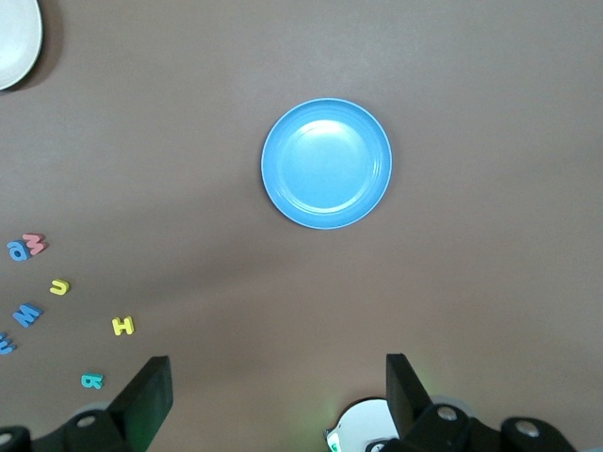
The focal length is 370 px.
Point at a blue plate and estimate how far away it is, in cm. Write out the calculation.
Pixel: (327, 151)
Edges: (261, 163), (391, 163)
Span in the image = 391 - 261 = 130 px
Physical span: about 19.8 cm
Distance from the camera = focal length * physical span / span in the image = 370 * 19.8 / 130 = 56.4 cm
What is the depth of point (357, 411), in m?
0.686
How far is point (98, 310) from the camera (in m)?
0.626
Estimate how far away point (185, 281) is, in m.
0.618
